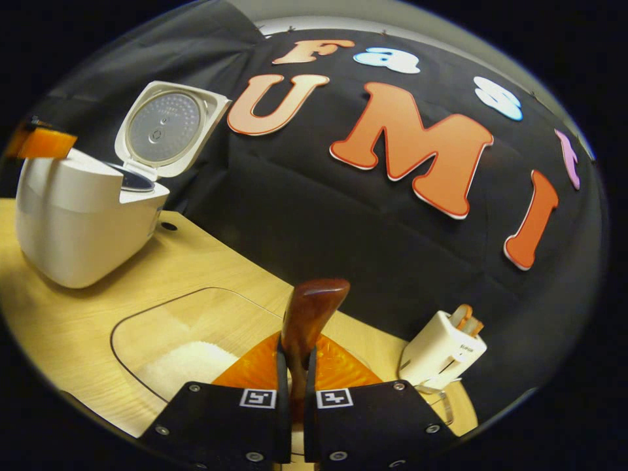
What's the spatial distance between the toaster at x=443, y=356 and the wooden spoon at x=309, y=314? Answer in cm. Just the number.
33.7
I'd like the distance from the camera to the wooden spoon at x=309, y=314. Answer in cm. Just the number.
9.1
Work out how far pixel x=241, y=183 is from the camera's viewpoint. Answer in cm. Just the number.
53.0
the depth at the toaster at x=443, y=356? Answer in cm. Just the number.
24.8
